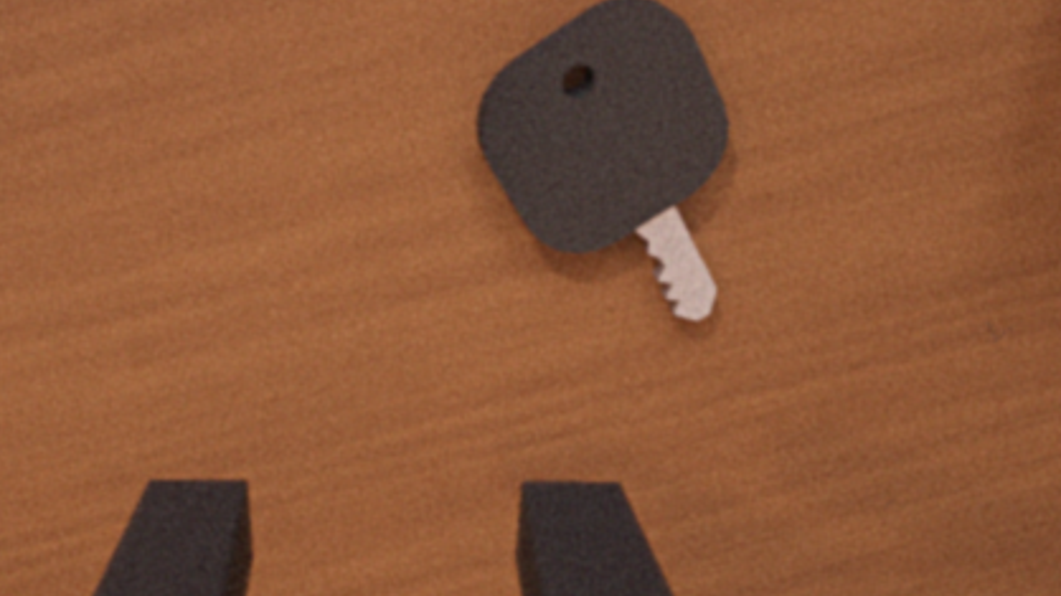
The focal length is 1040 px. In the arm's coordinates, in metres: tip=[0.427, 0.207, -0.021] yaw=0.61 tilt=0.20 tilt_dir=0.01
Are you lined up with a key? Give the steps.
Key: at (610, 138)
Where the gripper would land: (334, 307)
Offset right in the image ≈ 0.034 m
Offset up in the image ≈ 0.023 m
Image right, in the arm's axes = (cos(yaw), sin(yaw)) = (cos(0.61), sin(0.61)) = (0.820, 0.573)
Image up, in the arm's axes = (-sin(yaw), cos(yaw)) = (-0.573, 0.820)
Move = offset right × image right + offset up × image up = 0.034 × (0.820, 0.573) + 0.023 × (-0.573, 0.820) = (0.015, 0.038) m
New position = tip + move = (0.427, 0.207) + (0.015, 0.038) = (0.442, 0.245) m
Length of the move = √(0.015² + 0.038²) = 0.041 m
Lined up (within 0.02 m)? 0.041 ≥ 0.02, so no
